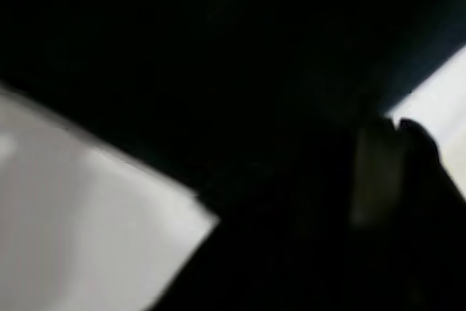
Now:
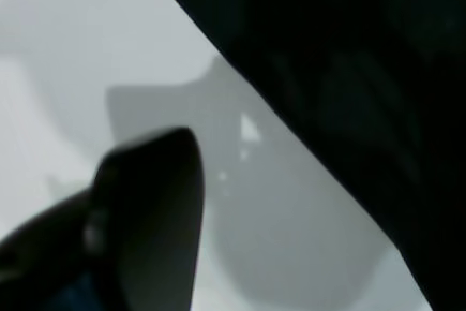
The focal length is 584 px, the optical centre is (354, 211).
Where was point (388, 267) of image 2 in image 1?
out of view
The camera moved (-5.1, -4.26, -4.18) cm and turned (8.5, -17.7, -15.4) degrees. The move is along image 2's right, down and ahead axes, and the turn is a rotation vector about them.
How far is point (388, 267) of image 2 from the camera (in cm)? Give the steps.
In image 1: out of view, so can't triangulate
Estimated depth ≈ 22.3 cm
